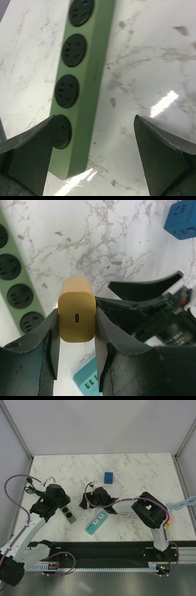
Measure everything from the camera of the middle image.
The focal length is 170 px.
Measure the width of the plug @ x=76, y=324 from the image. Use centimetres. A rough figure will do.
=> 3
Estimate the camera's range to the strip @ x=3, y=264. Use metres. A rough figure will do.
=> 0.23
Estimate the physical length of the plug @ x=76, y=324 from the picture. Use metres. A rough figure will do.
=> 0.06
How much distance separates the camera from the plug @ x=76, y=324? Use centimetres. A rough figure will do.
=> 13
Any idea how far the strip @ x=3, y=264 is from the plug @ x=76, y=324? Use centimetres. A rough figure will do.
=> 16
